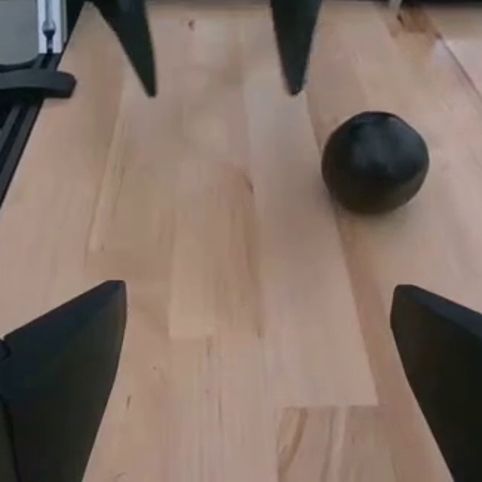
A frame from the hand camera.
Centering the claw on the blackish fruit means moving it 2.8 inches right and 0.0 inches up.
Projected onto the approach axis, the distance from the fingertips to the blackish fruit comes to 6.1 inches.
